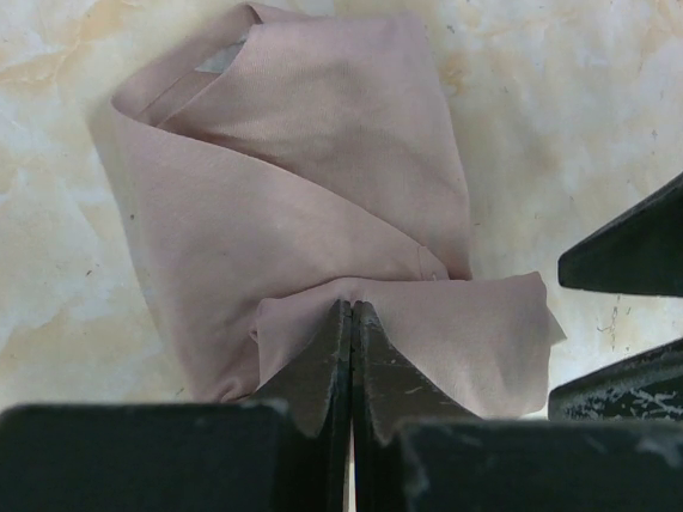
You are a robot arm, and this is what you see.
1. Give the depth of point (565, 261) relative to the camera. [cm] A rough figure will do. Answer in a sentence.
The range from the camera to point (565, 261) is 16 cm.
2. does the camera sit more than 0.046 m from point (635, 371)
Yes
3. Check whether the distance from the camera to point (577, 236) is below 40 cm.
Yes
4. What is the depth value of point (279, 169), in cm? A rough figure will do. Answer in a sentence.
Measured from the camera, point (279, 169) is 15 cm away.
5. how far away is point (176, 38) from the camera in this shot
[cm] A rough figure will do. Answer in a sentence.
Point (176, 38) lies at roughly 15 cm from the camera.
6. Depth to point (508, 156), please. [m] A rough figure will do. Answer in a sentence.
The z-distance from the camera to point (508, 156) is 0.19 m.
